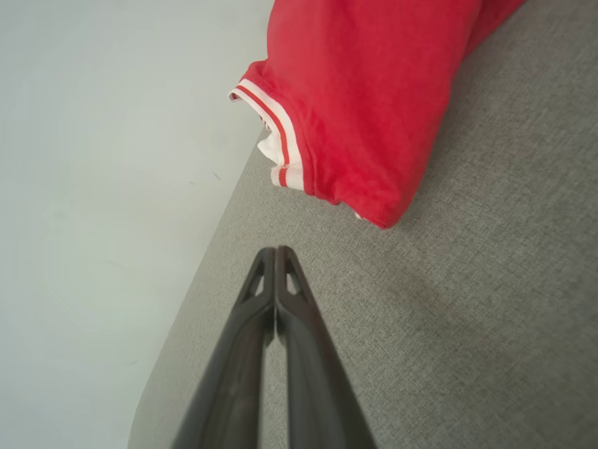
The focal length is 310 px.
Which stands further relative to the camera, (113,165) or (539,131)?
(113,165)

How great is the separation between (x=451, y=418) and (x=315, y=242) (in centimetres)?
13.3

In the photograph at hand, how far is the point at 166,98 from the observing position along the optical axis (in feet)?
1.638

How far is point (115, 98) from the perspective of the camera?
0.473 metres

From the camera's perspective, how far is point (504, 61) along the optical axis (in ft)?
0.507

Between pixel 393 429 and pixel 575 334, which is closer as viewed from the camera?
pixel 575 334

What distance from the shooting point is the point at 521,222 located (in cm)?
12.3

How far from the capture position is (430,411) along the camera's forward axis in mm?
122

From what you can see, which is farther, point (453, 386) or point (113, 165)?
point (113, 165)

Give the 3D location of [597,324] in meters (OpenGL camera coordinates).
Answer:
(0.095, -0.032, -0.095)

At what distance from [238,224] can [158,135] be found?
0.862 feet

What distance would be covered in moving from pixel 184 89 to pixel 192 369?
1.392 feet

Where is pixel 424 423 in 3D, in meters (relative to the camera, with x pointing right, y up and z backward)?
(0.052, -0.082, -0.122)

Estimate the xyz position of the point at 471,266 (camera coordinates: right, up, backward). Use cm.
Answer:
(7.3, -1.8, -13.2)

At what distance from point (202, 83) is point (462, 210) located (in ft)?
1.587

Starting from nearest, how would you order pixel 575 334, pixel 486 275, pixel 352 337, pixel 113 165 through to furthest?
pixel 575 334 → pixel 486 275 → pixel 352 337 → pixel 113 165

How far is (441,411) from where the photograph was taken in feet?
0.390

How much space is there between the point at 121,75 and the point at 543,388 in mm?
582

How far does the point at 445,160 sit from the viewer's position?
0.529 ft

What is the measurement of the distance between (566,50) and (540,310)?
0.107 metres

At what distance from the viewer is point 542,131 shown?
0.419 feet

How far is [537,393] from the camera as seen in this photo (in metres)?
0.100

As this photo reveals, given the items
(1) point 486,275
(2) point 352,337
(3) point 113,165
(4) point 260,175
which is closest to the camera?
(1) point 486,275
